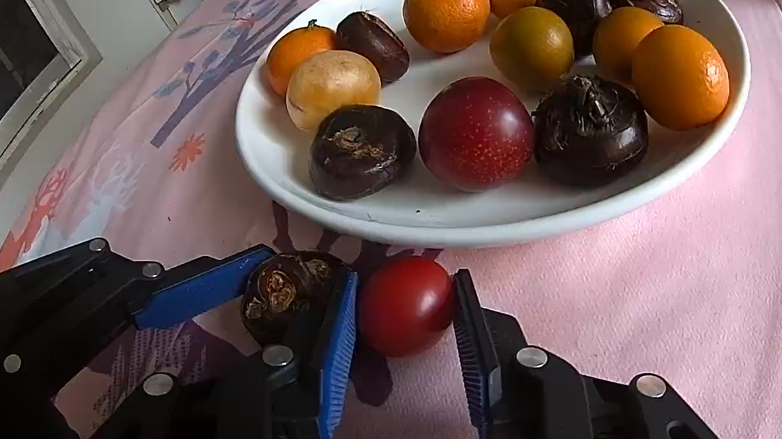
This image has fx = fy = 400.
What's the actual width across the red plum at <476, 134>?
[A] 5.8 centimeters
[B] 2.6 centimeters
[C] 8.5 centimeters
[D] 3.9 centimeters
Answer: [D] 3.9 centimeters
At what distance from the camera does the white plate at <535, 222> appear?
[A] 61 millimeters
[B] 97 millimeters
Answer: [B] 97 millimeters
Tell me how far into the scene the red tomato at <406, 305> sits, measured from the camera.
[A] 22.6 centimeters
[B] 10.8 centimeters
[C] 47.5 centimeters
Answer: [B] 10.8 centimeters
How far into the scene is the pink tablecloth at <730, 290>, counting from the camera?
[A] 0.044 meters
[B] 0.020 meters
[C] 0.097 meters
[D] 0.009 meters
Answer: [C] 0.097 meters
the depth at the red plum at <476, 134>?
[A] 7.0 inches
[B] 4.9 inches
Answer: [B] 4.9 inches
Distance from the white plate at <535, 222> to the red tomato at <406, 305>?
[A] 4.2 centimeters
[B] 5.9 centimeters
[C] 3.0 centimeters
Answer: [A] 4.2 centimeters
